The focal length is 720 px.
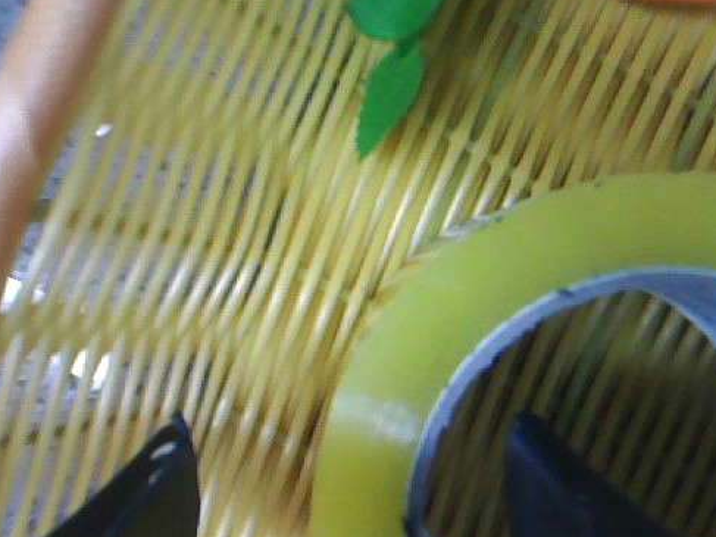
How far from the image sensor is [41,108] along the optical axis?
0.111m

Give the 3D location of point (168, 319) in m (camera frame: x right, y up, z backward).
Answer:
(-0.040, -0.011, -0.150)

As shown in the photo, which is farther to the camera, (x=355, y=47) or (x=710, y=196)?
(x=355, y=47)

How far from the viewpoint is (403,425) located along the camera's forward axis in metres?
0.108

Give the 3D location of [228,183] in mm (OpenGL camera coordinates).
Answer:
(-27, 18, -152)

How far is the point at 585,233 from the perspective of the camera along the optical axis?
11.1 centimetres

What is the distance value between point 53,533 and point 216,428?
2.94 inches

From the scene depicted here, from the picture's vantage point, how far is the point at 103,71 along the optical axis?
0.126 metres

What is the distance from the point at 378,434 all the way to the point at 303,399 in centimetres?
5.6

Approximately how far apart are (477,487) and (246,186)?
0.084 metres

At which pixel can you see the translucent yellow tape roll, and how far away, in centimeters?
(382, 425), 10.8 centimeters

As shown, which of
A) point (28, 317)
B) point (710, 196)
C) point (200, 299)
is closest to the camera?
point (710, 196)

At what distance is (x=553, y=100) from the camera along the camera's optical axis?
16.5 centimetres

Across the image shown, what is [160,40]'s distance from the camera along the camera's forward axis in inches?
5.18

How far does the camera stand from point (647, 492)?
0.533ft

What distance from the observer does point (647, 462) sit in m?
0.162

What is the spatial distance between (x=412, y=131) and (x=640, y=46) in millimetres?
54
